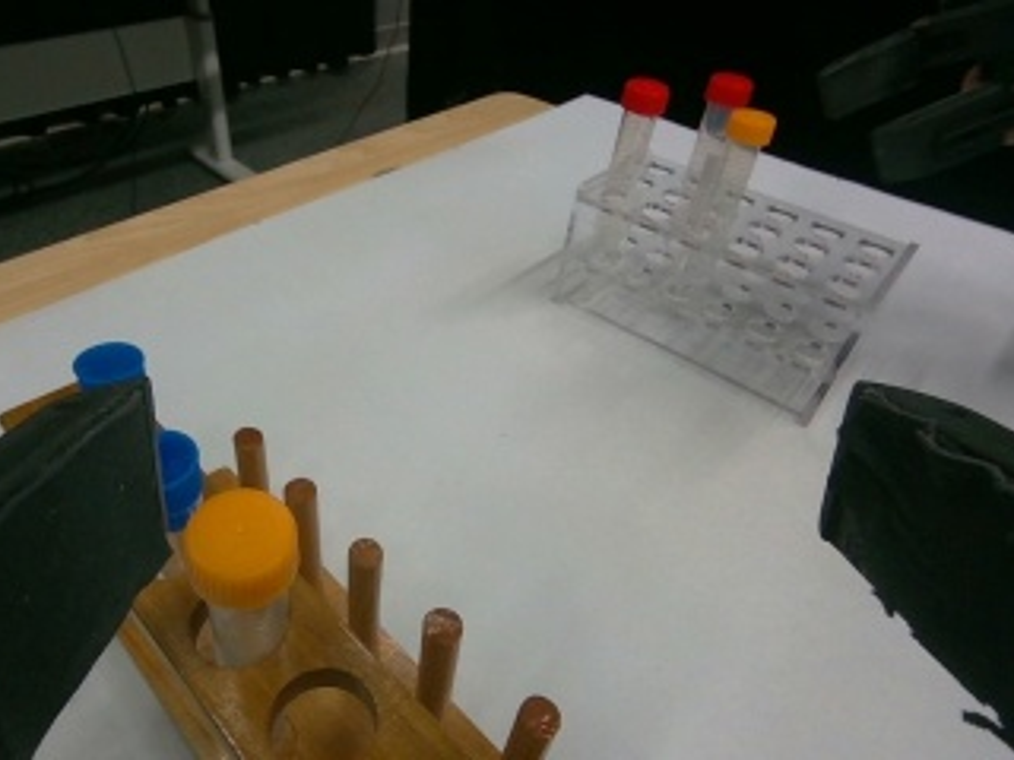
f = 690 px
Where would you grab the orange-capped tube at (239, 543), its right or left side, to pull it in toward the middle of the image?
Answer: right
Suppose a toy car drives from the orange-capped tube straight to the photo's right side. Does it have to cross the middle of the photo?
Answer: yes
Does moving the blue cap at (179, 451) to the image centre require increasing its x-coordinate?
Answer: yes
